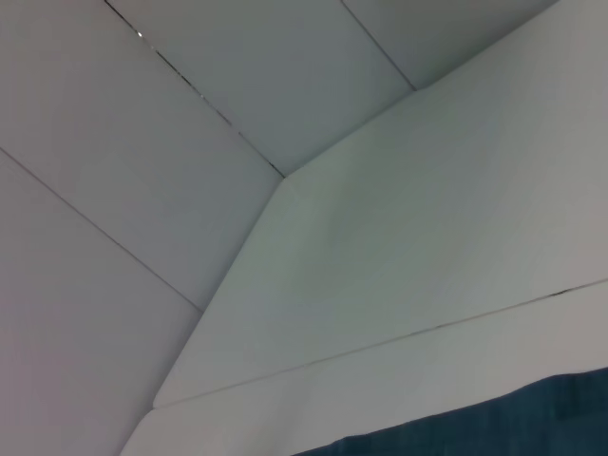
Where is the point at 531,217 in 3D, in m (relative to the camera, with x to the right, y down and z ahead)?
(0.202, -0.013, 0.526)

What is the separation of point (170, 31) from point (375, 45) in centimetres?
39.0

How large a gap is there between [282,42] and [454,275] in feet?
2.150

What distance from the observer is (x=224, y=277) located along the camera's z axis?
3.599 ft

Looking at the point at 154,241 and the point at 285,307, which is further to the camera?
the point at 154,241

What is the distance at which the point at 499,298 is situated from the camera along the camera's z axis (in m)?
0.479

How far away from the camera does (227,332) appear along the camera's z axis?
882 mm

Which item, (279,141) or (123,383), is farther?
(279,141)

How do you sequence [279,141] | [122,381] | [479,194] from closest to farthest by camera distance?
[479,194], [122,381], [279,141]

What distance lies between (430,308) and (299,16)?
654mm

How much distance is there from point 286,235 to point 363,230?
253mm

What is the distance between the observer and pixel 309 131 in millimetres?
1171

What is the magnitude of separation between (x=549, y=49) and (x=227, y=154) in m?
0.646

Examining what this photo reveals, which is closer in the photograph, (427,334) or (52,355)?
(427,334)

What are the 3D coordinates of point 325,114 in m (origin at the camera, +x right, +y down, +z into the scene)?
(0.032, -0.229, 1.131)

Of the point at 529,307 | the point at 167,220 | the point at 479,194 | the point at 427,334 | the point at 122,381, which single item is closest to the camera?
the point at 529,307

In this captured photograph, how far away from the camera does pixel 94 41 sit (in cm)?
103.5

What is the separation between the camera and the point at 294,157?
122.7 centimetres

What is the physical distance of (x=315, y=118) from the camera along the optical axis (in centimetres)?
114.4

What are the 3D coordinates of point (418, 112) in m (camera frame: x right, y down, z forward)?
(0.180, -0.195, 0.950)

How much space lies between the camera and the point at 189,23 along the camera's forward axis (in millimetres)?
1068

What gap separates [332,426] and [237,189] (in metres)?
0.719

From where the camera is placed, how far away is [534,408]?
36.7 centimetres
